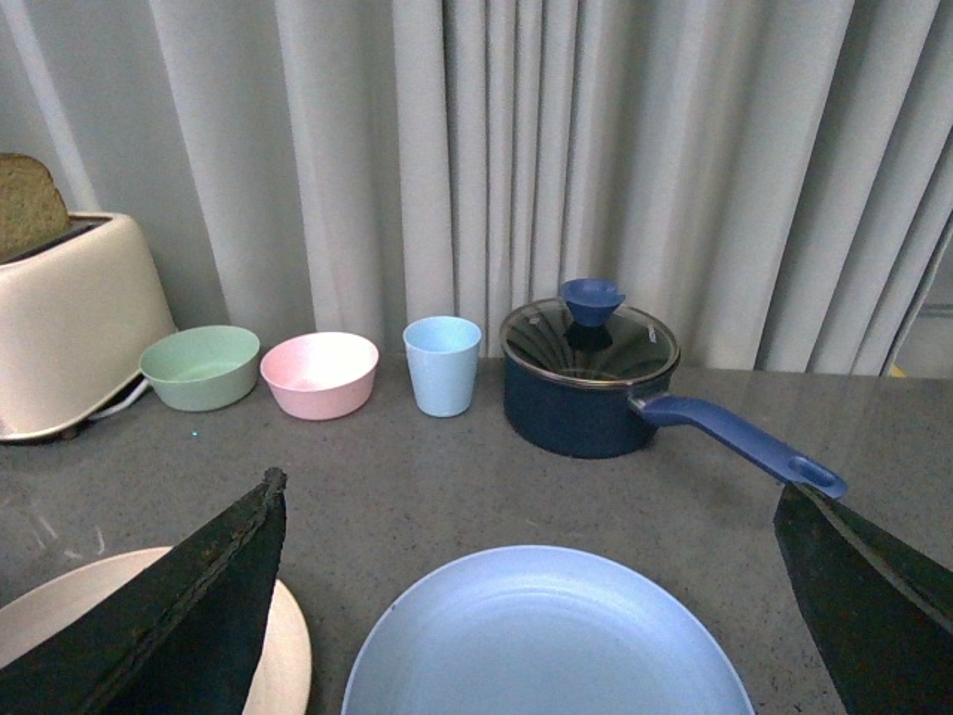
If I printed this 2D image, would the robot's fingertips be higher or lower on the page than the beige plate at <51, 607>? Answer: higher
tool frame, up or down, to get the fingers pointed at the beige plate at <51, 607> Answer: down
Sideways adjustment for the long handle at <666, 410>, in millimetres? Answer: right: 142 millimetres
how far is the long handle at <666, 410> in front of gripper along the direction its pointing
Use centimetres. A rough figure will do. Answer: 32 centimetres
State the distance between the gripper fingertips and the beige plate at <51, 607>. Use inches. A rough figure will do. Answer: 16 inches
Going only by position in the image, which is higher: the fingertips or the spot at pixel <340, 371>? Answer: the spot at pixel <340, 371>
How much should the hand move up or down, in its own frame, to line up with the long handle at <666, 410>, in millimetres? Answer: down: 199 millimetres
